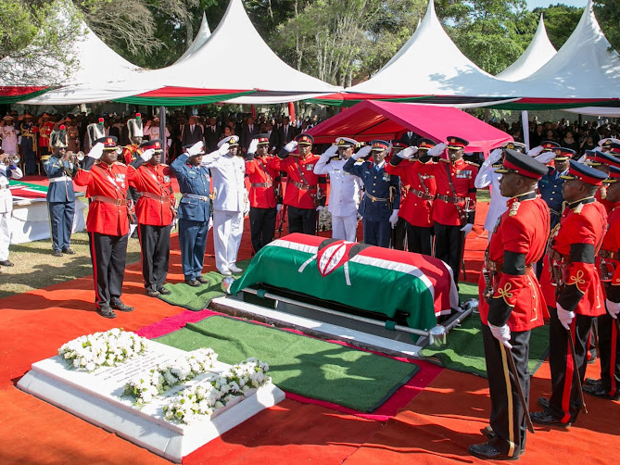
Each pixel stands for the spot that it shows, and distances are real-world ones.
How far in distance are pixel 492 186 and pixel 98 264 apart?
476 centimetres

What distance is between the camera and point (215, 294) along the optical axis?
7.04 meters

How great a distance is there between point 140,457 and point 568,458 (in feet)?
8.85

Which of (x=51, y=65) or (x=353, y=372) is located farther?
(x=51, y=65)

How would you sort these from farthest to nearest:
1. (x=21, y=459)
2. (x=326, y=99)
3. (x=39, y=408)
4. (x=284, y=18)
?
(x=284, y=18)
(x=326, y=99)
(x=39, y=408)
(x=21, y=459)

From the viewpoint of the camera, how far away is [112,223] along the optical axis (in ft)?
20.7

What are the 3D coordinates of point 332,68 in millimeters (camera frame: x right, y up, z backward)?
(864, 6377, -23462)

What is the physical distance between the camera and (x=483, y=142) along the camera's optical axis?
24.1 ft

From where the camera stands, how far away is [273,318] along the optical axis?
20.2 feet

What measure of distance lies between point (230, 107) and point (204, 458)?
96.6 ft

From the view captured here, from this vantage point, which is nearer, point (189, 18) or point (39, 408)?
point (39, 408)

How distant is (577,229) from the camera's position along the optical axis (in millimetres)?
3968

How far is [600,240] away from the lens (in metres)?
4.15

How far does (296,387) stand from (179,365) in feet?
3.06

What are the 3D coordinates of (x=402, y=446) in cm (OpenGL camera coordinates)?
(60, -138, -390)

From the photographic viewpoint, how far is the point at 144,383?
4.20 metres

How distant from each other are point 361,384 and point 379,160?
3.77 meters

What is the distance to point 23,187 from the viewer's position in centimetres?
1144

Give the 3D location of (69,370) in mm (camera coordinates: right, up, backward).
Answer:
(-1849, -1056, -4660)

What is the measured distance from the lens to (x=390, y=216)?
808 centimetres

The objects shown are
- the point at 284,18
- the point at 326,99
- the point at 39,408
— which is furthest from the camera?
the point at 284,18

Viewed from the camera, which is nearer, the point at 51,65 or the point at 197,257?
the point at 197,257

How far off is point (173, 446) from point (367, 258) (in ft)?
9.43
